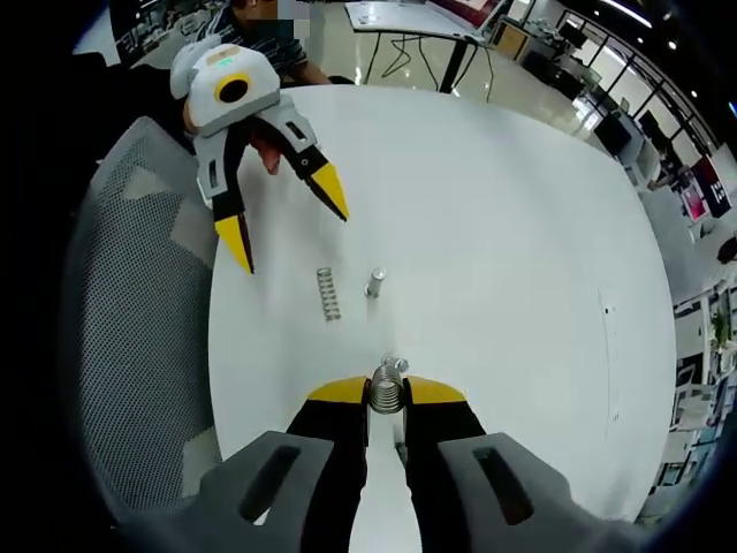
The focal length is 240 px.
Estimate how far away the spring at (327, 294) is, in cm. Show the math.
Real size ≈ 5.5 cm
Opposite edges: (322, 267), (333, 319)
Apparent size = sqrt((333 - 322)^2 + (319 - 267)^2) = 53 px
Distance = focal length * real size / apparent size = 240 * 5.5 / 53 = 24.9 cm
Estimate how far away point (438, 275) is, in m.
0.265
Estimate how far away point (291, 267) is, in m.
0.250
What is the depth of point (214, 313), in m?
0.224
